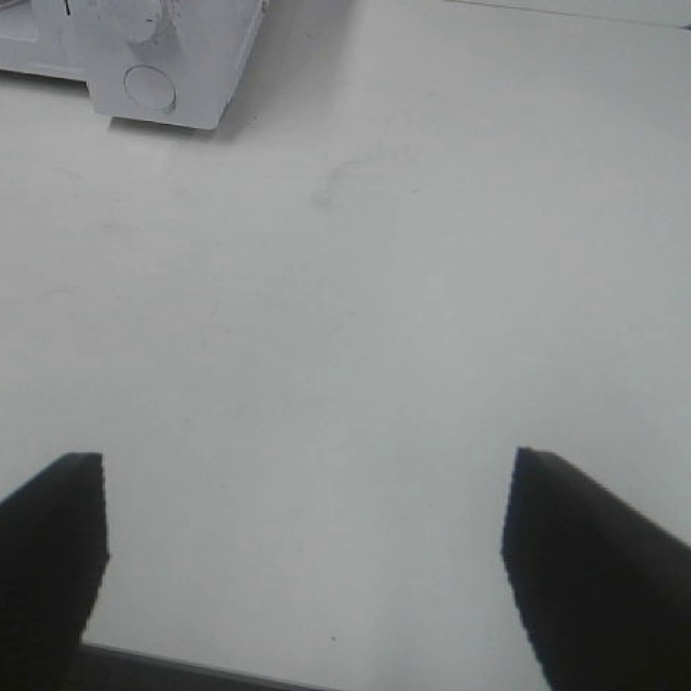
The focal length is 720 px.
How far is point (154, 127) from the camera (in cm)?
55.0
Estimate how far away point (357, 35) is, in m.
0.636
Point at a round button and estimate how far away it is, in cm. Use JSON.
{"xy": [150, 87], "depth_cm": 50.5}
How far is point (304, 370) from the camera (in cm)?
42.2
